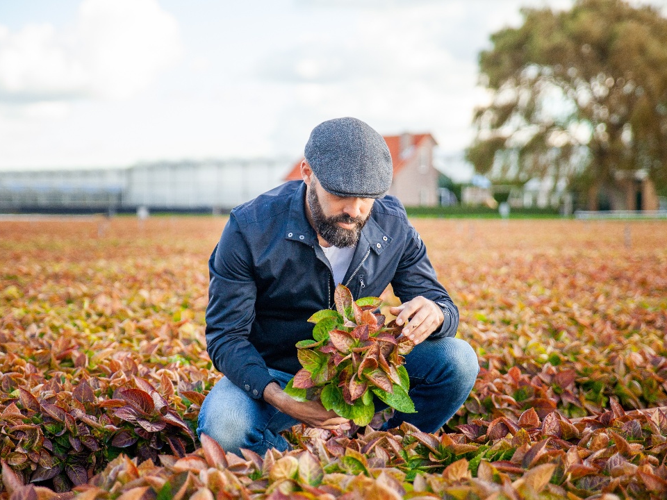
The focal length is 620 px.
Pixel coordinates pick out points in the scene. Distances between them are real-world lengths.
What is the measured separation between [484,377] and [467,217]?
2929cm

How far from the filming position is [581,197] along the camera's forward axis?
116ft

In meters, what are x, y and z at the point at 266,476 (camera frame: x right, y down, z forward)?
(-0.20, 0.69, 1.87)

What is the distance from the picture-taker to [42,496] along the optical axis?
1.79 meters

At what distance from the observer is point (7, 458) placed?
2316 mm

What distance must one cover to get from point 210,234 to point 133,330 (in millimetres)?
12792

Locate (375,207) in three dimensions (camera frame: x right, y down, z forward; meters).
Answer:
(0.19, -0.19, 2.81)

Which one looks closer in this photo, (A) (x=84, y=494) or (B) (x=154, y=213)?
(A) (x=84, y=494)

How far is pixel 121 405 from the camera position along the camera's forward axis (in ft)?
8.36

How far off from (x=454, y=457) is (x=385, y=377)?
0.40 meters

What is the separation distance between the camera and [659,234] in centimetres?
1615

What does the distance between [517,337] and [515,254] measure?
6.81 meters

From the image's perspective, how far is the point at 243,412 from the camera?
7.79ft

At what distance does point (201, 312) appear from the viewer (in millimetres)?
5301

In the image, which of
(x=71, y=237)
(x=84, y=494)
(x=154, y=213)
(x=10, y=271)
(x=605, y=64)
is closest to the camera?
(x=84, y=494)

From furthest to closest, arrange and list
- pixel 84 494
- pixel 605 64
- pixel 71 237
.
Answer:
pixel 605 64 > pixel 71 237 > pixel 84 494

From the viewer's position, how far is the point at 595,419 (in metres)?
2.58

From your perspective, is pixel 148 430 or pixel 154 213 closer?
pixel 148 430

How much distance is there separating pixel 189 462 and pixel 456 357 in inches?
50.6

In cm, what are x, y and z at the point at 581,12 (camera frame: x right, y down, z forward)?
(1235, -1183, 3086)

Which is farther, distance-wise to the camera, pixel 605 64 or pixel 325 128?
pixel 605 64

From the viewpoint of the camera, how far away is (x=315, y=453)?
7.35 feet

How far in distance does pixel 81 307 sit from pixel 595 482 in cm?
456
